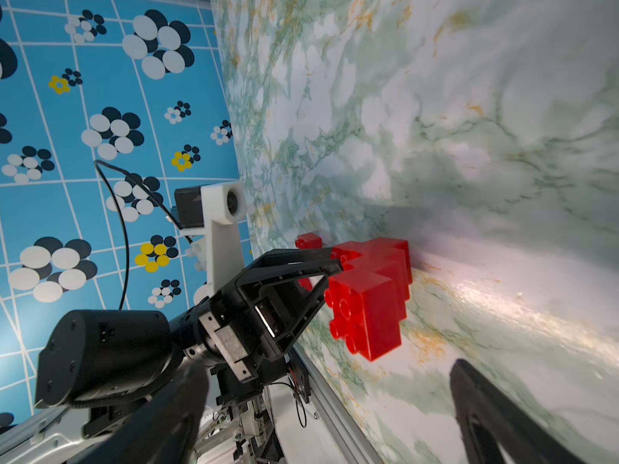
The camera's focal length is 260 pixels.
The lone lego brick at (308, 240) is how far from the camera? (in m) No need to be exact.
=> Roughly 0.30 meters.
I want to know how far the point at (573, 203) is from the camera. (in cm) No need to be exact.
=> Roughly 10 centimeters.
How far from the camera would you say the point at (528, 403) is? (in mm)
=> Roughly 128 millimeters.
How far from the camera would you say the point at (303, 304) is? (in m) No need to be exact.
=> Roughly 0.21 meters.
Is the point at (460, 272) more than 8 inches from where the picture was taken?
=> No.
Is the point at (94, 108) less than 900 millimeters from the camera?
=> Yes.
